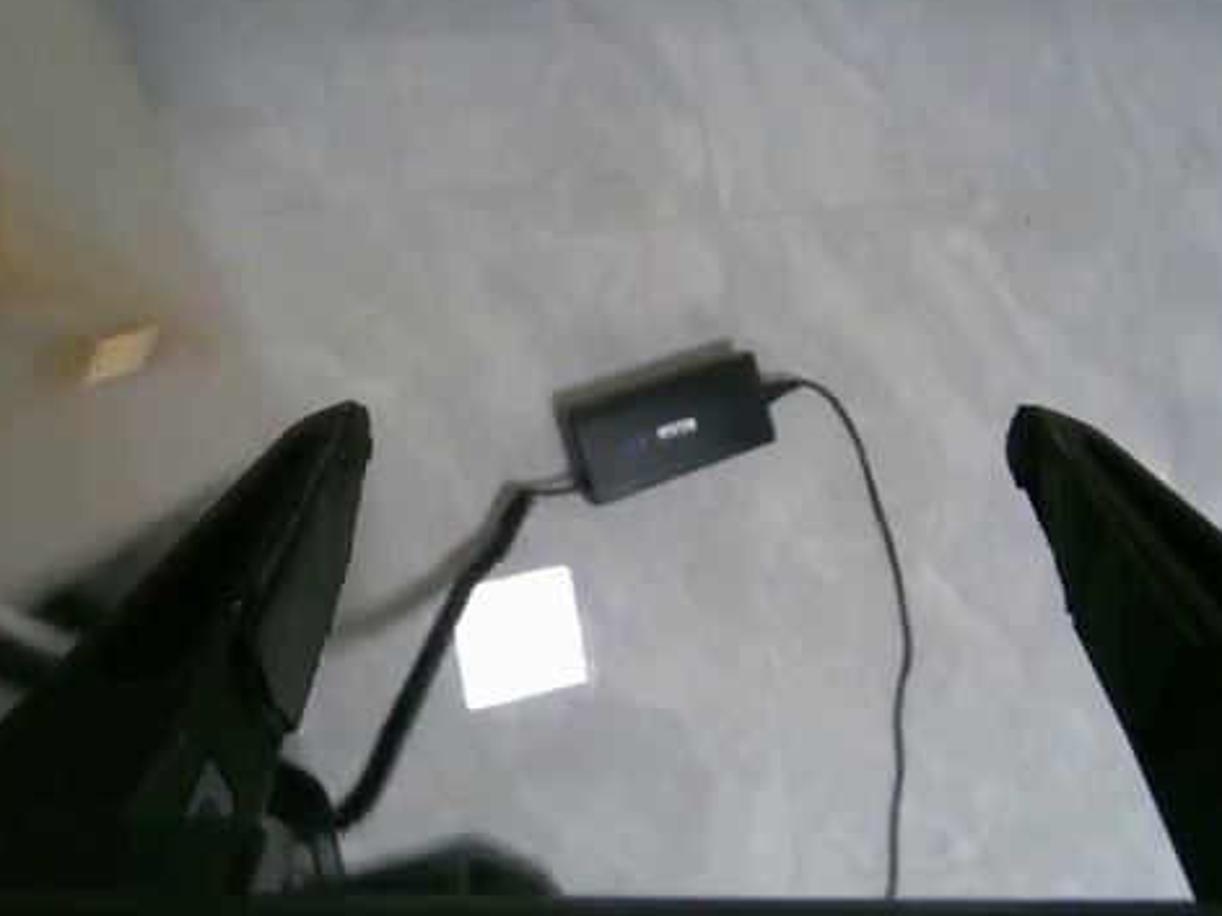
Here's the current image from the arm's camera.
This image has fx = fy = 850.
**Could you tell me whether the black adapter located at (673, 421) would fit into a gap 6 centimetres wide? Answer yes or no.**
no

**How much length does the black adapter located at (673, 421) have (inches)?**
8.0

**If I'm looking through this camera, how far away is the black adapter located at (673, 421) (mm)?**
817

